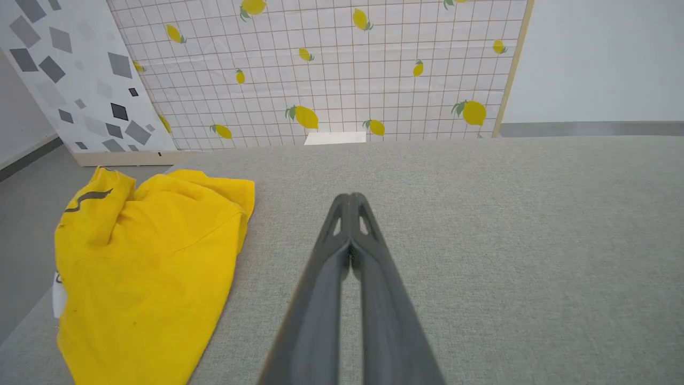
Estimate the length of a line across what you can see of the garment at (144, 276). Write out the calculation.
True size ≈ 13.4 cm
Edges: (60, 274), (231, 280)
Size in pixels = sqrt((231 - 60)^2 + (280 - 274)^2) = 171 px
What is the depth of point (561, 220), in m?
0.28
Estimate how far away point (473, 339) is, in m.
0.20
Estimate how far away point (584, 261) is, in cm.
23.9
